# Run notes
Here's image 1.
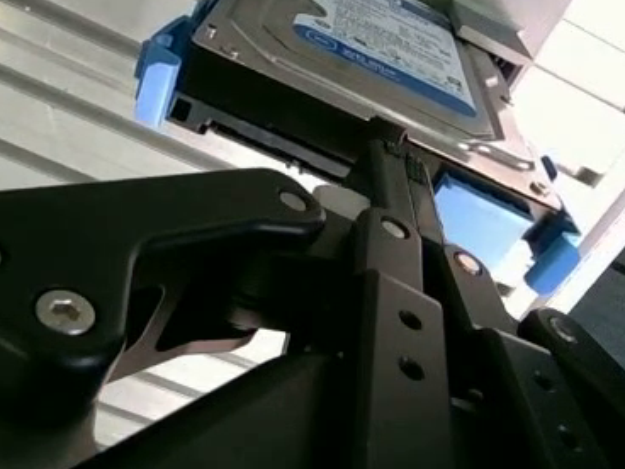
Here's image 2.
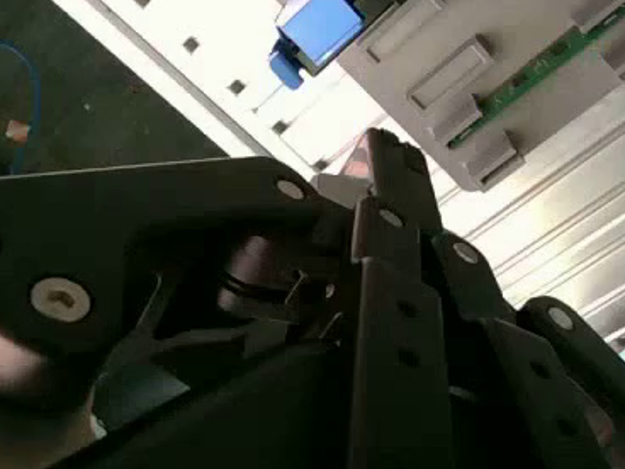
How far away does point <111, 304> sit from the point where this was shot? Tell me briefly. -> Measured from the camera, point <111, 304> is 7.8 cm away.
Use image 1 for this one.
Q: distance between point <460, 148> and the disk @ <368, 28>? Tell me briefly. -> Measured point to point, point <460, 148> and the disk @ <368, 28> are 6.6 cm apart.
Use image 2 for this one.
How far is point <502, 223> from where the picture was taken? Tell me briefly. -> Seen from the camera, point <502, 223> lies at a depth of 38.6 cm.
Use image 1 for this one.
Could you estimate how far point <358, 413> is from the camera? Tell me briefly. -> Measured from the camera, point <358, 413> is 7.3 cm away.
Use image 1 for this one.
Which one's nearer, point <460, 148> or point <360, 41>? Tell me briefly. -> In the depth comparison of point <460, 148> and point <360, 41>, the closer one is point <460, 148>.
